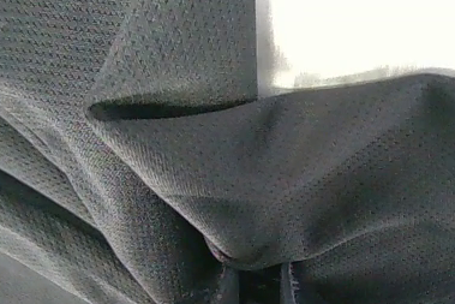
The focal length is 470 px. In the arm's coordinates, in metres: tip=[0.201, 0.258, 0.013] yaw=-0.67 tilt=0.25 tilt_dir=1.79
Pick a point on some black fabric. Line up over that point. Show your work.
Black fabric: at (85, 153)
Where the gripper would land: (258, 270)
Offset right in the image ≈ -0.039 m
Offset up in the image ≈ 0.047 m
Image right, in the arm's axes = (cos(yaw), sin(yaw)) = (cos(-0.67), sin(-0.67)) = (0.784, -0.621)
Image up, in the arm's axes = (-sin(yaw), cos(yaw)) = (0.621, 0.784)
Move = offset right × image right + offset up × image up = -0.039 × (0.784, -0.621) + 0.047 × (0.621, 0.784) = (-0.001, 0.061) m
Target = tip + move = (0.201, 0.258) + (-0.001, 0.061) = (0.200, 0.319) m
Length of the move = √((-0.001)² + 0.061²) = 0.061 m
Lined up before moving (within 0.02 m)? 0.061 ≥ 0.02, so no
